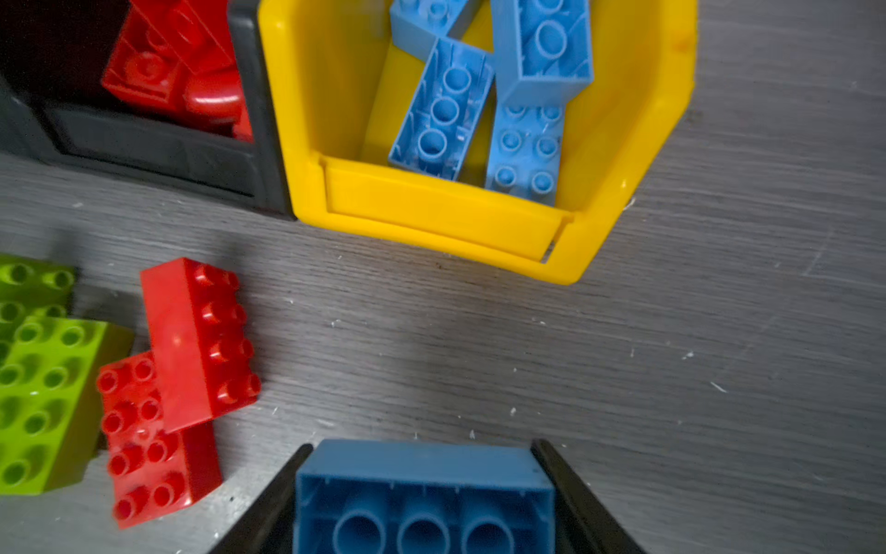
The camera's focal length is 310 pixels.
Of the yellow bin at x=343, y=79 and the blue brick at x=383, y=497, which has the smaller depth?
the blue brick
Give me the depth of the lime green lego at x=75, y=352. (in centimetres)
about 13.7 centimetres
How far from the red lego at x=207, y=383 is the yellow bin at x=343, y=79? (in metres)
about 0.128 metres
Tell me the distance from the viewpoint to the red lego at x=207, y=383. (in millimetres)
about 126 millimetres
